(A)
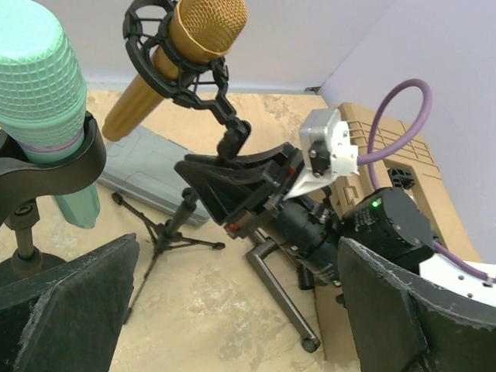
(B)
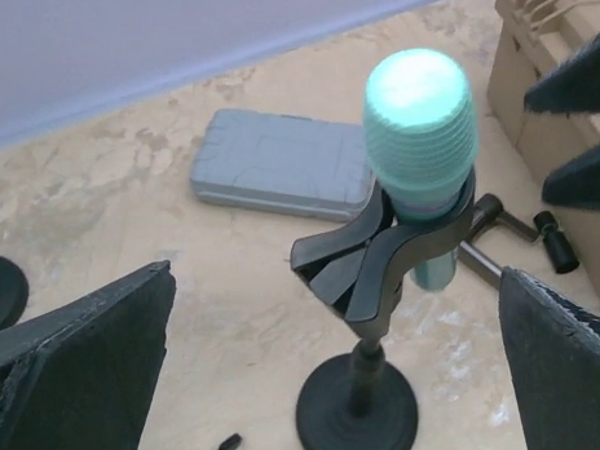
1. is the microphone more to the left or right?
right
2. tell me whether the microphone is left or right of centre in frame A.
left
